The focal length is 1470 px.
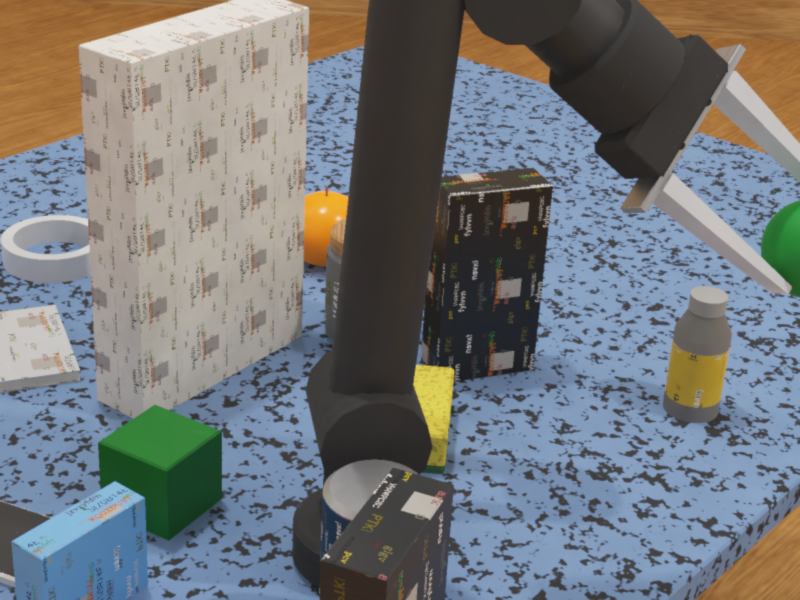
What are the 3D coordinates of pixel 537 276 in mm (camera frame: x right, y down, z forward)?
(114, -20, 1226)

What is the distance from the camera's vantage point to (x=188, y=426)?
1.054 metres

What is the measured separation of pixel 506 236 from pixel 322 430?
0.321 meters

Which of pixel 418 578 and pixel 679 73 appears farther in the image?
pixel 679 73

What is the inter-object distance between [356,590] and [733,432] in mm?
549

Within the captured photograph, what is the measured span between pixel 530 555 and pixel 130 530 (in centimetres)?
28.2

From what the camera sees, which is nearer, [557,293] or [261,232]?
[261,232]

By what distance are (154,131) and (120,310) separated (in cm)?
15.0

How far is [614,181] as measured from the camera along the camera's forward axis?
5.412 ft

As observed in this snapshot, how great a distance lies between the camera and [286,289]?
1260mm

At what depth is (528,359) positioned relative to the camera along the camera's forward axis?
49.72 inches

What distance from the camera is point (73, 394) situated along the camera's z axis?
1.199 metres

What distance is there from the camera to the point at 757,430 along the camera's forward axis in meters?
1.204

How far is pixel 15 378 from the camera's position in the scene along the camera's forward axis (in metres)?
1.197

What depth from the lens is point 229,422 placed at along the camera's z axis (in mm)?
1174

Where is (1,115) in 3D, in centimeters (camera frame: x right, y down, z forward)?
(-99.6, -46.1, 368.4)
